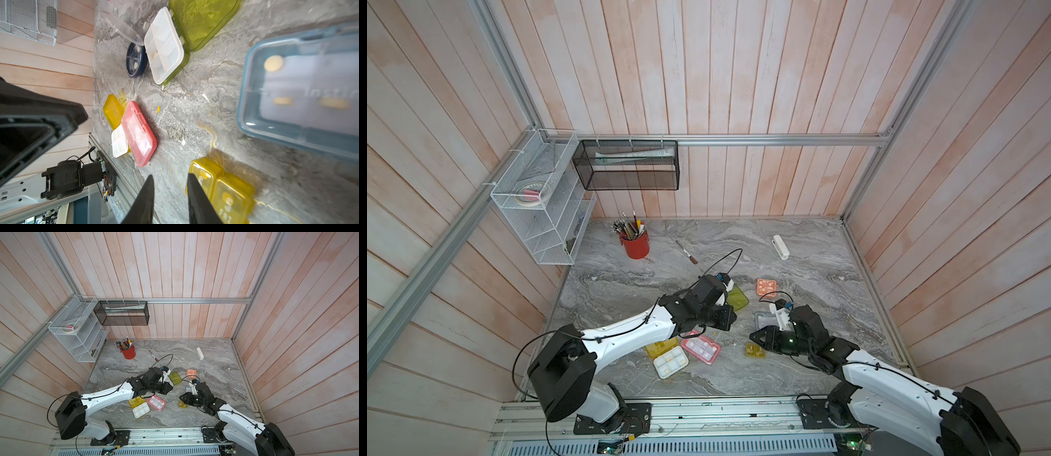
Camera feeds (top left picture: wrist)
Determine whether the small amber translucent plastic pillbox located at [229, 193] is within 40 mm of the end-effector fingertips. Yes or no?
no
